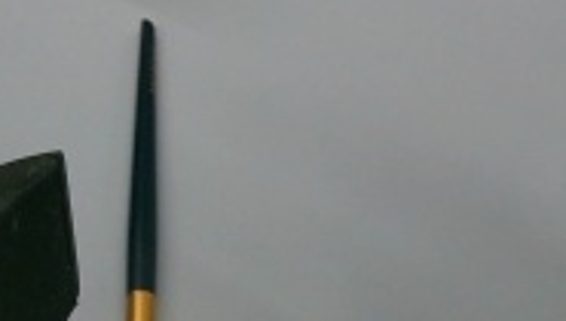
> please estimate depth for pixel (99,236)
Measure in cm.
18.2
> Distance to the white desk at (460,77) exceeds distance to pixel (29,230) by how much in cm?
14.9
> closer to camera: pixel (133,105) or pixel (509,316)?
pixel (509,316)
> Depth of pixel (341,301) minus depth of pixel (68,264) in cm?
8.1
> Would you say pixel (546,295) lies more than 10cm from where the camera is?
Yes.
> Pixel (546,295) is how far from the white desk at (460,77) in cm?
8.6
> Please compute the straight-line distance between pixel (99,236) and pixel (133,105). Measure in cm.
5.0
